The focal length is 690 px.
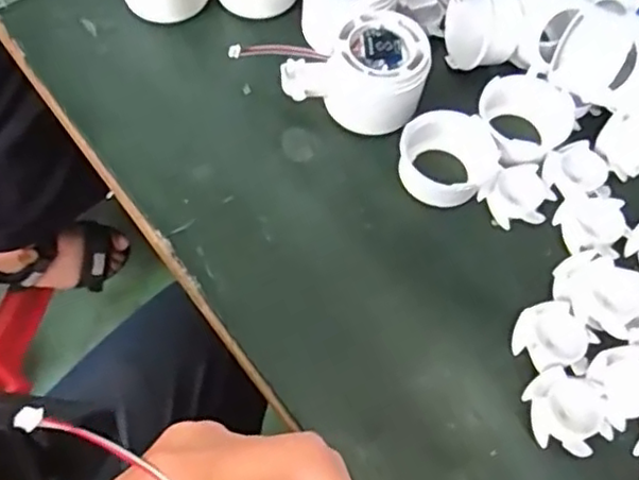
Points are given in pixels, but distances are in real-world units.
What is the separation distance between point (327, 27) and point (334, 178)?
0.295 ft

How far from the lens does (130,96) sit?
1.419 ft

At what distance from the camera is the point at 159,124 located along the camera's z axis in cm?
41.9

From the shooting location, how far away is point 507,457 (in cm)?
34.1

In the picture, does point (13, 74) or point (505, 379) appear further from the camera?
point (13, 74)

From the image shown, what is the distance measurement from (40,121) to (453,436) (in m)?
0.542

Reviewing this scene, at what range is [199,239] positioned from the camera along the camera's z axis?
1.268ft

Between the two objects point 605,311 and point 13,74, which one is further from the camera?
point 13,74

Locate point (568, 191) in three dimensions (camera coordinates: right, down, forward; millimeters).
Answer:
(145, -28, 412)

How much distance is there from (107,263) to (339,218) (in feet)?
2.254

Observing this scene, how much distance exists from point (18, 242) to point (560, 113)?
698 millimetres

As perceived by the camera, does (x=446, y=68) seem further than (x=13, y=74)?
No

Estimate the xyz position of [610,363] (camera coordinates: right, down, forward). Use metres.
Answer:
(0.147, 0.063, 0.359)

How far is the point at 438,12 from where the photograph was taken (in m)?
0.460

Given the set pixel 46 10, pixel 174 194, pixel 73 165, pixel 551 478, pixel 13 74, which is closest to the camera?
pixel 551 478

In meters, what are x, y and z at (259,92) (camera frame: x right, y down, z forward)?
(-0.038, -0.092, 0.429)

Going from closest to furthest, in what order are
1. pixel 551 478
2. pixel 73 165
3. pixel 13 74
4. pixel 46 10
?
pixel 551 478 < pixel 46 10 < pixel 13 74 < pixel 73 165

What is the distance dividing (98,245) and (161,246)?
0.657 meters

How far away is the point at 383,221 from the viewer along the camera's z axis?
1.300 ft

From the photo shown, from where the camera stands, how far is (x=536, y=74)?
1.400 feet

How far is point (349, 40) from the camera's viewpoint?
1.308 feet

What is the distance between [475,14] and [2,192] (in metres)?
0.581

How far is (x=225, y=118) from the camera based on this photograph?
1.379ft
